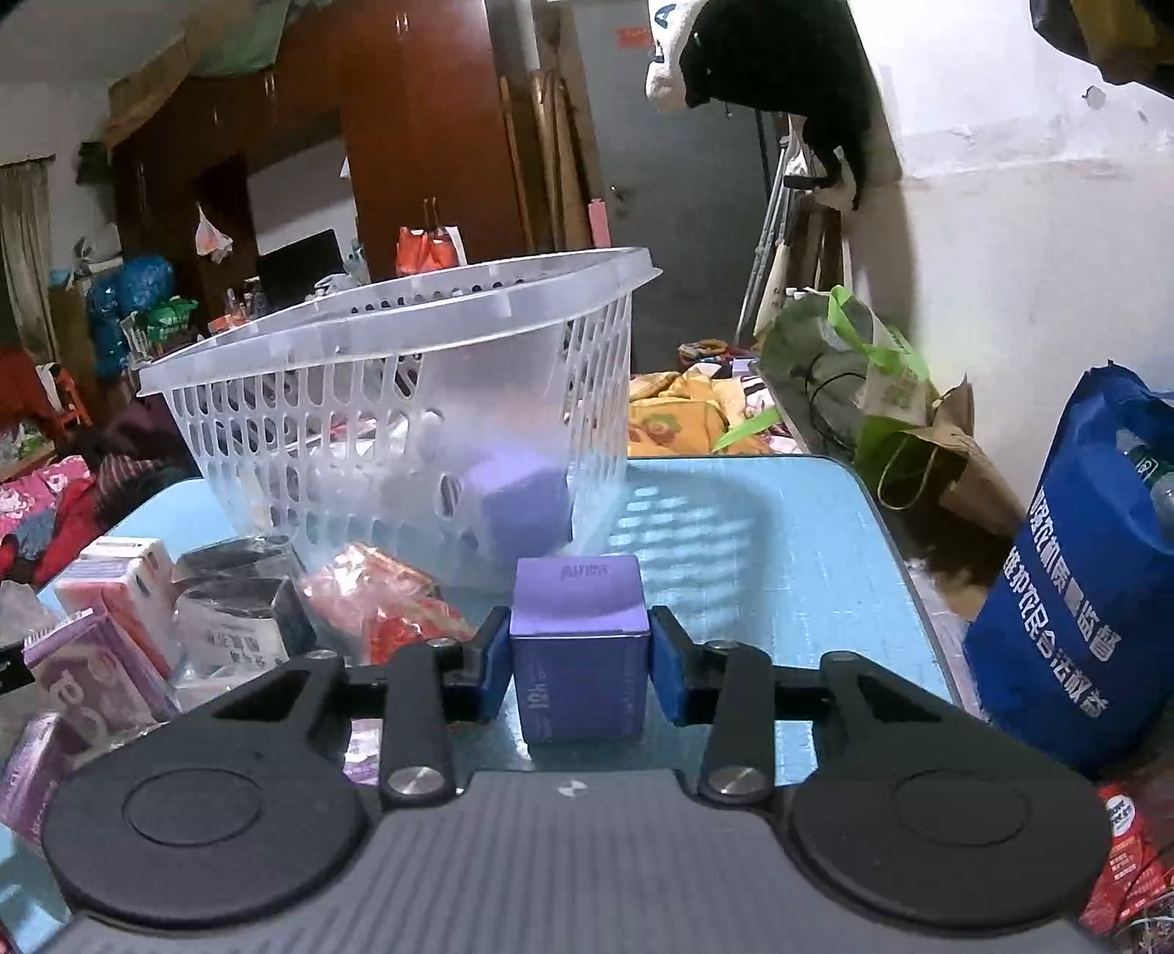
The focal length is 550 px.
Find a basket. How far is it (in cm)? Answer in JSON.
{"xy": [442, 419], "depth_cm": 19.3}
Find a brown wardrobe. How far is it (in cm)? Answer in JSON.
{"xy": [401, 78], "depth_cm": 181.8}
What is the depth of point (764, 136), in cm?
203.2
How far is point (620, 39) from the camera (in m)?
1.883
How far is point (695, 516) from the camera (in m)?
0.273
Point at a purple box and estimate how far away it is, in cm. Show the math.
Position in the image: (580, 617)
Edge pixels: (511, 651), (648, 645)
Size in the image = sqrt((648 - 511)^2 + (651 - 645)^2) = 137 px
Physical size ≈ 3.1 cm
Distance from the camera = focal length * physical size / size in the image = 550 * 3.1 / 137 = 12.4 cm
